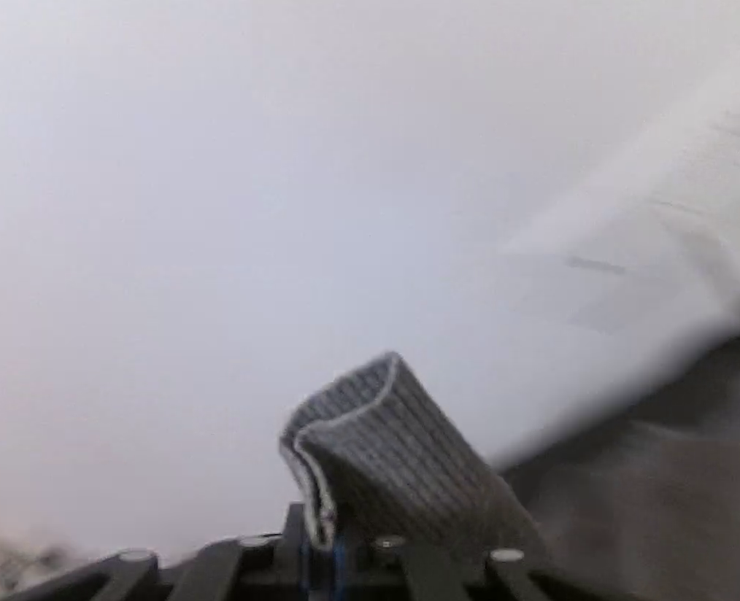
Estimate how far from the lens point <139, 269> is. 49 centimetres
Is point <539, 353> farther from the camera than point <517, 99>, or is it the other way around? Point <539, 353>
how far between point <235, 574> and point <692, 47> 42 centimetres
